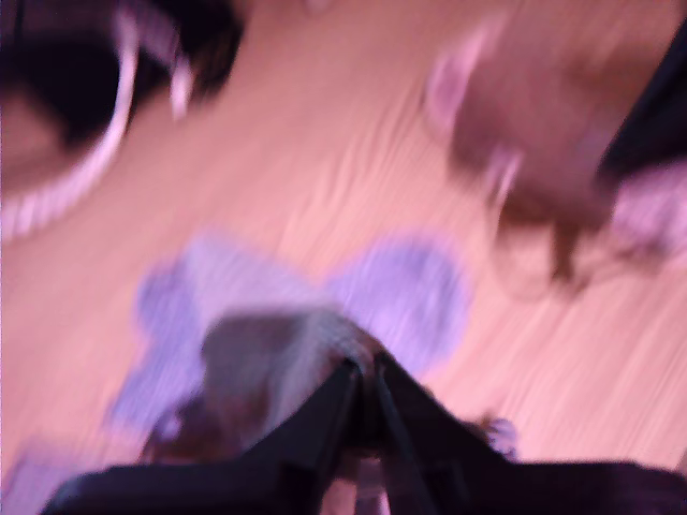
Prompt: Distance of point column 38, row 324 from camera < 0.43 meters?
Response: Yep.

Prompt: need distance point column 427, row 212 to point column 655, row 418
Reply in plain English.
Response: Looks like 0.184 meters.

Prompt: Work out how far point column 200, row 229 is from the camera's viewpoint. Reply in plain English.
Response: Looks like 0.342 meters.

Prompt: How far from point column 41, row 411 is point column 38, row 324? Reply in plain English.
Response: About 0.057 meters.

Prompt: Which would the camera see as farther away: point column 655, row 418 or point column 480, row 215? Reply in plain English.
Response: I think point column 480, row 215.

